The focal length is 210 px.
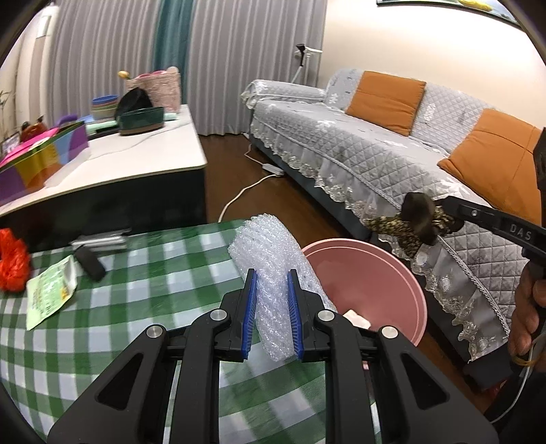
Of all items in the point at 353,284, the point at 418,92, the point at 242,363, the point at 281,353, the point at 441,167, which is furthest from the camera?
the point at 418,92

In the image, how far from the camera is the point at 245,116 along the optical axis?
196.4 cm

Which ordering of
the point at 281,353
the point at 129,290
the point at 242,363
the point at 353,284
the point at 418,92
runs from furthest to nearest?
the point at 418,92
the point at 353,284
the point at 129,290
the point at 242,363
the point at 281,353

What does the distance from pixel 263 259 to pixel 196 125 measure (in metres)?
2.133

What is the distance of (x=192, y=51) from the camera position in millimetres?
1336

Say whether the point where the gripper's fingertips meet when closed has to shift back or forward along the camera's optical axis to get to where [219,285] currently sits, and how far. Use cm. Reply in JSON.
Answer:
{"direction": "forward", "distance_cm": 10.4}

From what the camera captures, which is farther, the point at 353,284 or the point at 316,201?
the point at 316,201

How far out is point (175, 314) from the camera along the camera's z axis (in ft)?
0.635

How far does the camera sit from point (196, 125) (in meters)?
1.840

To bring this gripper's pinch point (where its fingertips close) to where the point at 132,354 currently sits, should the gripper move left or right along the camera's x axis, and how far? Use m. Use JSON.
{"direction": "left", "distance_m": 0.048}

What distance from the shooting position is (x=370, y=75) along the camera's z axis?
1060 millimetres

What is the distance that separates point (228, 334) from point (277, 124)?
1243 mm

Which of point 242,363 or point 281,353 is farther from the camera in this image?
point 242,363

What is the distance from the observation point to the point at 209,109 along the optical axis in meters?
1.789

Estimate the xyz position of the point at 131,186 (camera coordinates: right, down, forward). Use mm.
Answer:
(-193, -50, 236)

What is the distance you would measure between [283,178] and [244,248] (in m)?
1.134

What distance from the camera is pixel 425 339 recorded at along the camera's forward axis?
43.6 cm

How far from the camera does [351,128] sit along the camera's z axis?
0.730m

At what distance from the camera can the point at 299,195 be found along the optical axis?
3.537ft

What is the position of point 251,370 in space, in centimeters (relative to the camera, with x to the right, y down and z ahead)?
(-2.0, 13.6, 15.8)

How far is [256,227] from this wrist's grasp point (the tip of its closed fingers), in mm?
34

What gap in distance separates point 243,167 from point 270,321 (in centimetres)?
129.8

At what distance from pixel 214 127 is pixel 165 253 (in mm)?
1997

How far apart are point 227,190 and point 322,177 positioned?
0.490 meters

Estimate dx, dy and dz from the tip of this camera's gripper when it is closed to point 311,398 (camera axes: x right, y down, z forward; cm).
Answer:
(3.4, 12.4, 0.8)

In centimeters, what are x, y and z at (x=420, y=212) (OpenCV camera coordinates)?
(13.4, -1.0, 15.7)

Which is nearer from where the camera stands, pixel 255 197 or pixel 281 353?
pixel 281 353
